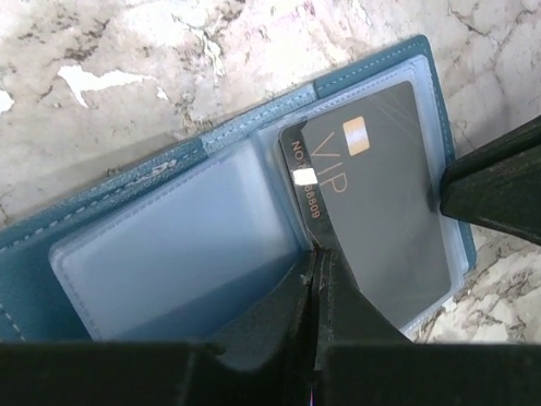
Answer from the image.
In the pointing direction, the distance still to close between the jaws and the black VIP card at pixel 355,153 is 2.9 centimetres.
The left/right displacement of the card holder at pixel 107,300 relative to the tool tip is 4.7 centimetres left.
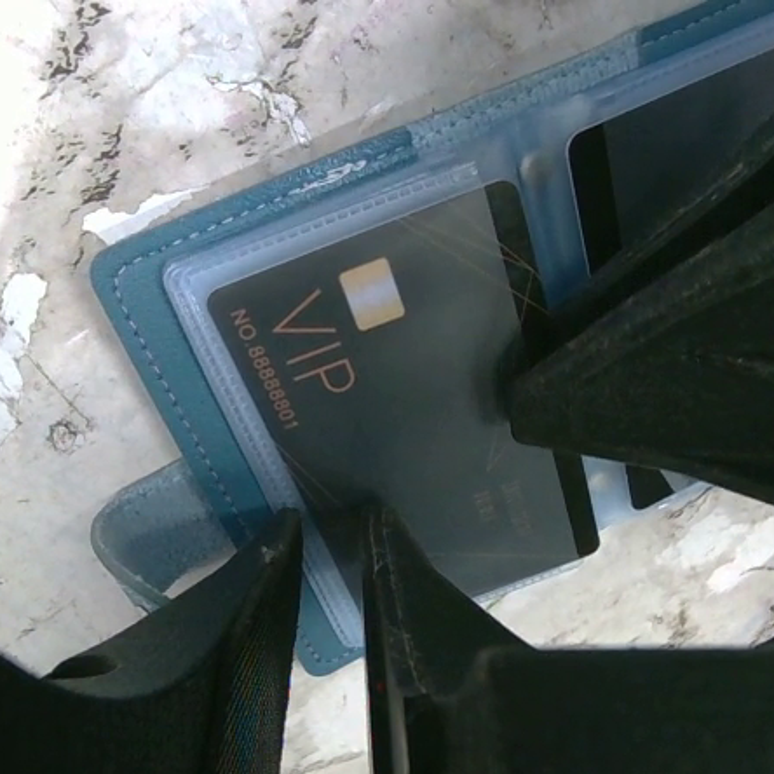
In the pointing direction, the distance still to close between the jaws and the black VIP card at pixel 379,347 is 1.7 centimetres.
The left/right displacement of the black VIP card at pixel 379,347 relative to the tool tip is 0.9 centimetres right.
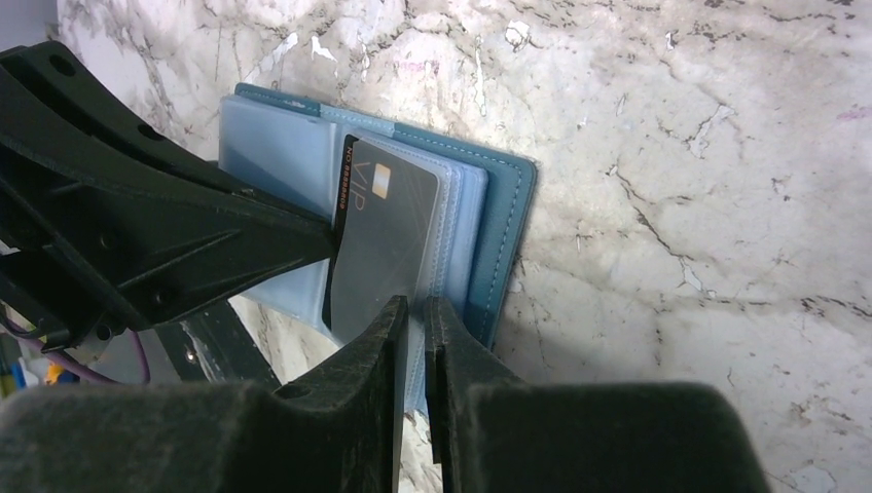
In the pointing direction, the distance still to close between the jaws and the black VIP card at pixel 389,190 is 3.4 centimetres.
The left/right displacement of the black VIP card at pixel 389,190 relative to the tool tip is 1.0 centimetres left.
